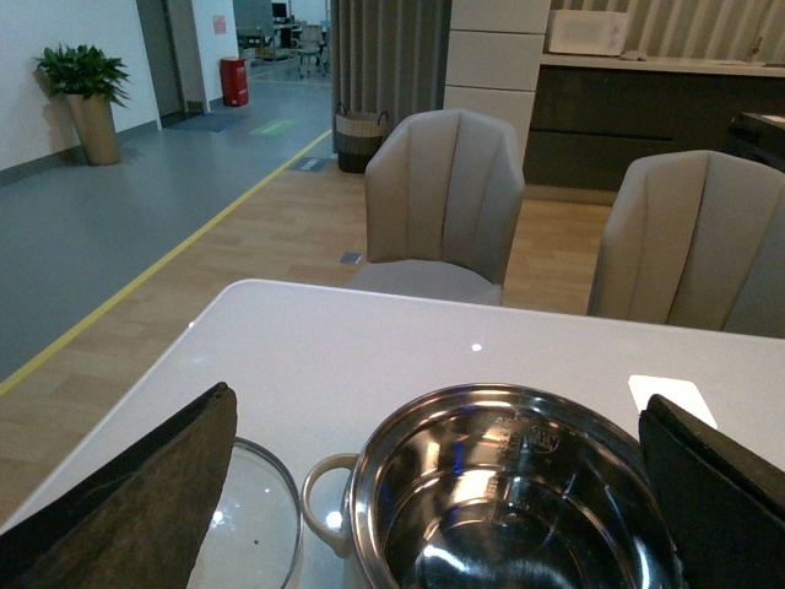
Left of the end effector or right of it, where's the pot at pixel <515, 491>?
right
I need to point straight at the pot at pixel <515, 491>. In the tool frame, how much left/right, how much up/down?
right: 10.0 cm, then down: 28.8 cm
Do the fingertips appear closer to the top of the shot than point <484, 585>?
yes
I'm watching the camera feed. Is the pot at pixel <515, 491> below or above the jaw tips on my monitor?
below
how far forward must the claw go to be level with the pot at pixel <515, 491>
20.9 cm
